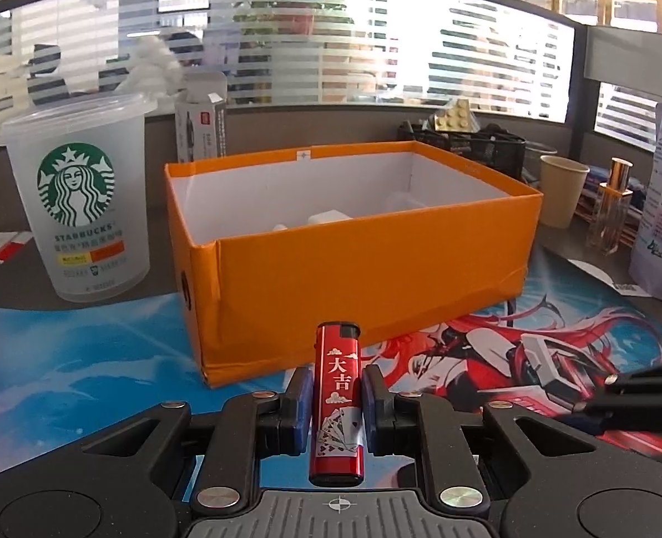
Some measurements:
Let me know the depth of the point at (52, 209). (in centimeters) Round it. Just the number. 29
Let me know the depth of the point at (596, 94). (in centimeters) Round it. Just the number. 64
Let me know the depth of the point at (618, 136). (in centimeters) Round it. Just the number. 61
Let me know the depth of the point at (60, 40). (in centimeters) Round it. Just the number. 41
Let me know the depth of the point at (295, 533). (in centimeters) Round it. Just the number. 5
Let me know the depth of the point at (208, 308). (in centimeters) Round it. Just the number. 23
